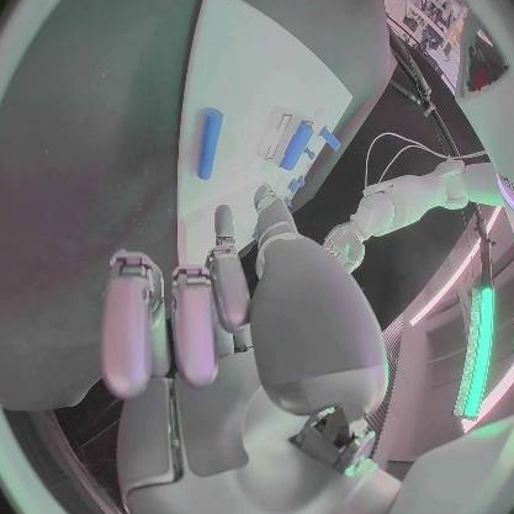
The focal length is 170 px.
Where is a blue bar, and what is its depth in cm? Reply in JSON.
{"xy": [213, 117], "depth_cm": 10.5}
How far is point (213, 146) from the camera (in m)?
0.12
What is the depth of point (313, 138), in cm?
29.0
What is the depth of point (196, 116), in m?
0.11
